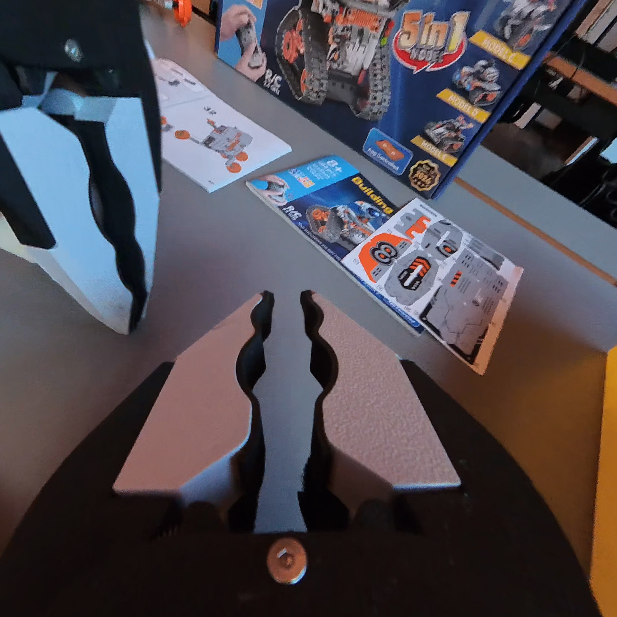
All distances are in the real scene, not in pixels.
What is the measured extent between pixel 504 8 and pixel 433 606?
1.225ft

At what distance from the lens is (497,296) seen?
1.026 feet

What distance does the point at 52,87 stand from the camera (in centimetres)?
13.0

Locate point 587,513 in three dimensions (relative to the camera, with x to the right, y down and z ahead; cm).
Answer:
(16.4, 12.2, 20.4)

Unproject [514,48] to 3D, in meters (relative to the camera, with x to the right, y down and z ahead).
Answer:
(0.159, -0.201, 0.284)

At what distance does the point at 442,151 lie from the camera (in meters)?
0.347

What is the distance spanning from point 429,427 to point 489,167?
533 mm

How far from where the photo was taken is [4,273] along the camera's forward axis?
0.562 feet

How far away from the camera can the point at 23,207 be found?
10.2 centimetres

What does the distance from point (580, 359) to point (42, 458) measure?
1.241ft

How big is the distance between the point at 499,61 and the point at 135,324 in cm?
34.1

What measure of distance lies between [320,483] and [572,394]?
223mm

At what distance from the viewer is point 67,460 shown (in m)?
0.065

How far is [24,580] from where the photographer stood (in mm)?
47

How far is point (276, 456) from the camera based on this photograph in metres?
0.163

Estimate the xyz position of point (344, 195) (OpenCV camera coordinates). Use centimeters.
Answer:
(3.2, -10.4, 32.3)

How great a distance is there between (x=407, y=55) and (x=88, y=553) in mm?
397

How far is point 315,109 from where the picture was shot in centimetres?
39.2
